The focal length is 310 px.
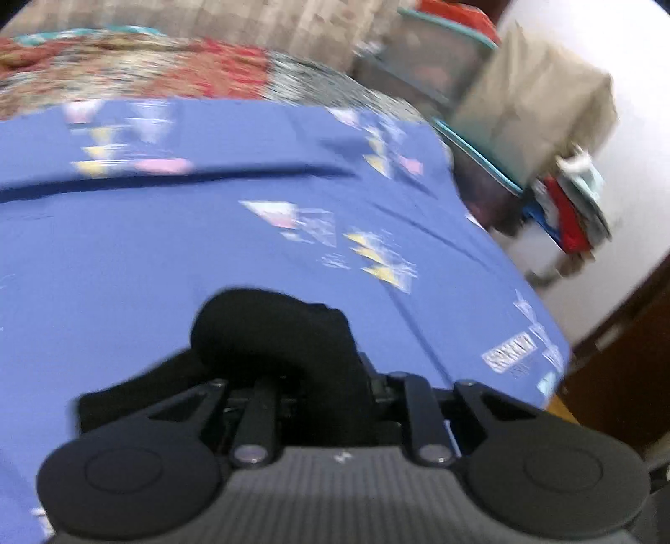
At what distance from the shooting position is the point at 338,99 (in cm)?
68.9

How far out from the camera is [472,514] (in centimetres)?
4.0

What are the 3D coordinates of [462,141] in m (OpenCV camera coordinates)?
(0.352, -0.432, 0.797)

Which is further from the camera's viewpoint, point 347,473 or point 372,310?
point 372,310

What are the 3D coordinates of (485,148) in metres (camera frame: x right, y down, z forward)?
(0.406, -0.398, 0.763)

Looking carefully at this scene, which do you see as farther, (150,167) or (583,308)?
(583,308)

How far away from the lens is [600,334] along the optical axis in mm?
1231

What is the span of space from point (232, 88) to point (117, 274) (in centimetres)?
44.9

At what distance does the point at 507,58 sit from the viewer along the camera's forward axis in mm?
613

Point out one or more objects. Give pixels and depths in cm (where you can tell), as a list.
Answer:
- blue patterned bedsheet (166, 251): 34.8 cm
- red floral blanket (146, 66): 45.0 cm
- black pants (272, 331)

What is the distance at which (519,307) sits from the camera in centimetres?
56.7

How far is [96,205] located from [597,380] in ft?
6.650

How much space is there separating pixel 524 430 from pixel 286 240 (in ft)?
1.357

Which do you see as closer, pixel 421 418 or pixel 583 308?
pixel 421 418

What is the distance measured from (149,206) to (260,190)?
0.190 m

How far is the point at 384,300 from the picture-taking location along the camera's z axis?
42.9 cm

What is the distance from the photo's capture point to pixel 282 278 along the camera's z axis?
1.280 feet

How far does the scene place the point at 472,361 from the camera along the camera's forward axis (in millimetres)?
409
